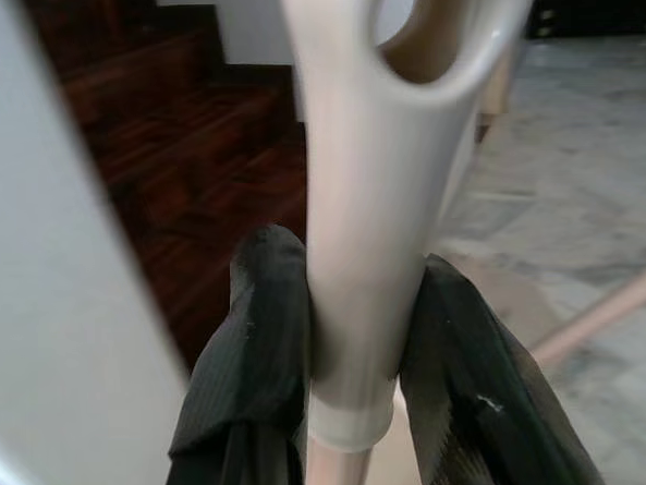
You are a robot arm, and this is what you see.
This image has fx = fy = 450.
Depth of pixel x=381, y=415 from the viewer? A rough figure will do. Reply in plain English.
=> Pixel x=381, y=415 appears at a camera distance of 0.10 m.
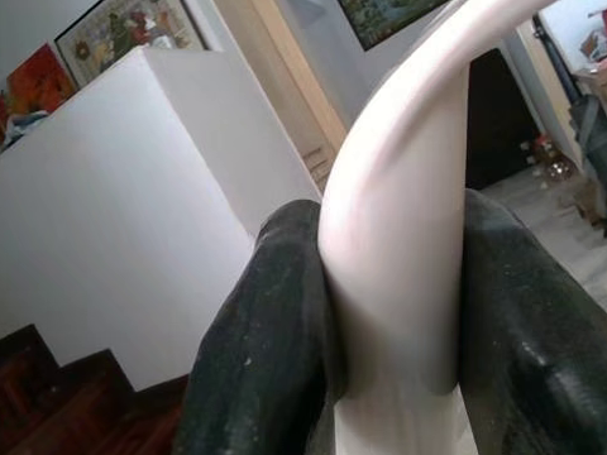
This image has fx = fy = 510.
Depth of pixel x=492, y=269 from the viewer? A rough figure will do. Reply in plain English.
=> Pixel x=492, y=269 appears at a camera distance of 0.07 m.
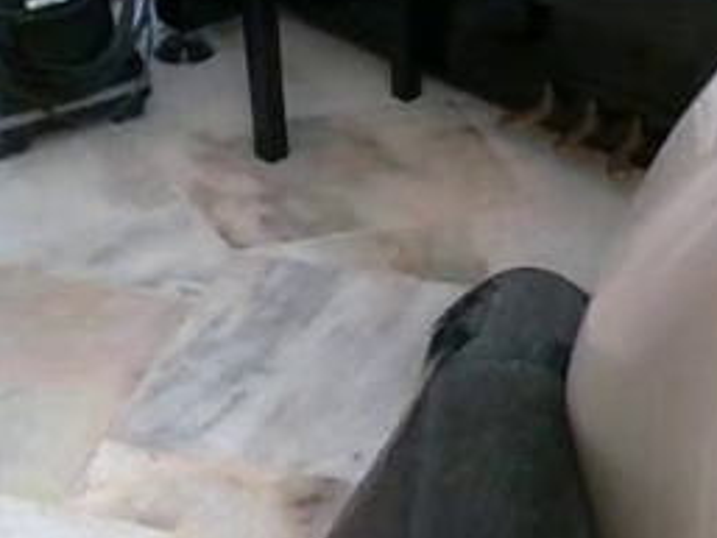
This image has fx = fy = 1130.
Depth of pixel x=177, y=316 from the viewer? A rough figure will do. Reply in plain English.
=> Pixel x=177, y=316 appears at a camera distance of 1.20 m.
